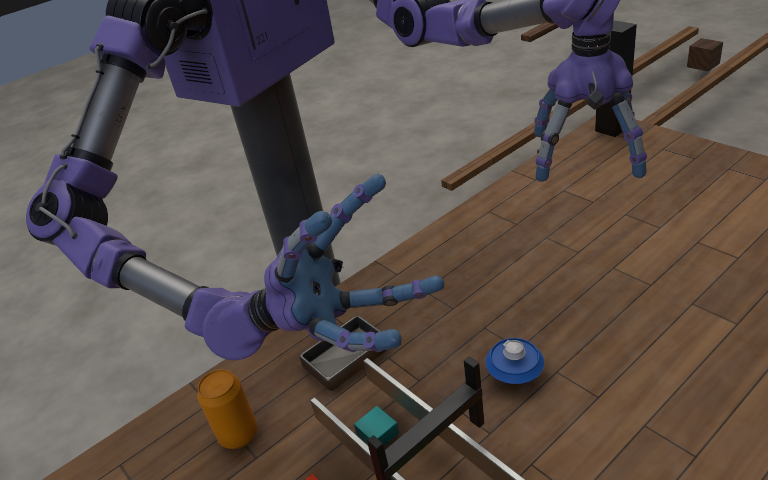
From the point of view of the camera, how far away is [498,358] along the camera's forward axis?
3.553 ft

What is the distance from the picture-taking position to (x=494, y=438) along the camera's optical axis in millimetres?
1009

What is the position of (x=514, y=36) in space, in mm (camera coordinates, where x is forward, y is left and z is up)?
(4397, -875, 1364)

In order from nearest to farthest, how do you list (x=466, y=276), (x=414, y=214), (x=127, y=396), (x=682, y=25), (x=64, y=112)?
1. (x=466, y=276)
2. (x=127, y=396)
3. (x=414, y=214)
4. (x=682, y=25)
5. (x=64, y=112)

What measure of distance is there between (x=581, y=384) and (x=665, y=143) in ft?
2.666

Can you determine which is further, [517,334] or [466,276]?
[466,276]

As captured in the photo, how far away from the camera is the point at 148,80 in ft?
15.569

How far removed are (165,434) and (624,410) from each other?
75.1 cm

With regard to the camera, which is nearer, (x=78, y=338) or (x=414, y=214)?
(x=78, y=338)

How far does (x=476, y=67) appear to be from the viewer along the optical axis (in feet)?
13.374

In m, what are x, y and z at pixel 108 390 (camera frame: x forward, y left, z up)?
(2.295, 0.964, -0.527)

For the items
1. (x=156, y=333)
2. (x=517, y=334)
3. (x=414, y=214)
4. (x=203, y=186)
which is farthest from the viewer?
(x=203, y=186)

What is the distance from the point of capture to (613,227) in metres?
1.380

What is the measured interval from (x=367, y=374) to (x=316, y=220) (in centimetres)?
45.0

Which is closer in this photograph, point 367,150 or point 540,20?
point 540,20

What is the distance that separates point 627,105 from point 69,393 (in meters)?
2.098

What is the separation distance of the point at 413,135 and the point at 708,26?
208.9 cm

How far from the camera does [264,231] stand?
2954 millimetres

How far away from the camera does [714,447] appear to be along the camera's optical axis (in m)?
0.943

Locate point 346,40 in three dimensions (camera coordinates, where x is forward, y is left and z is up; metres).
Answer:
(4.814, 0.275, 1.464)

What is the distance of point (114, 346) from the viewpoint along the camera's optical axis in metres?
2.477

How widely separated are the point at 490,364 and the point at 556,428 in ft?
0.470

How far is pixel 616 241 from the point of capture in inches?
52.84
